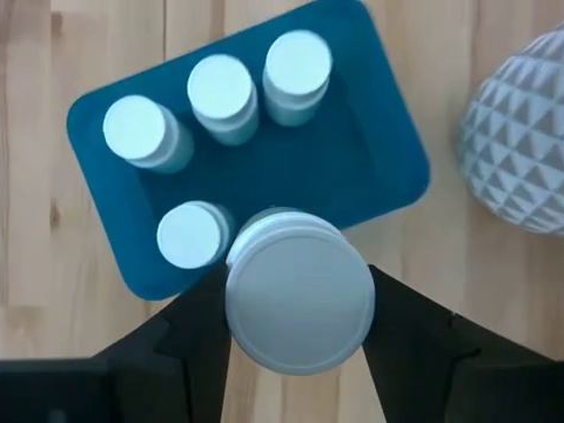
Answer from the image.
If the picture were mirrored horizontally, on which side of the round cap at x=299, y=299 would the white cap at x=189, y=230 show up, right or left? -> right
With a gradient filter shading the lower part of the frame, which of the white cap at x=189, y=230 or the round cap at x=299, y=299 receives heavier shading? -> the round cap
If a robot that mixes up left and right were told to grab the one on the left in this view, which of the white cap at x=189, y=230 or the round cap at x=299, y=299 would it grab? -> the round cap
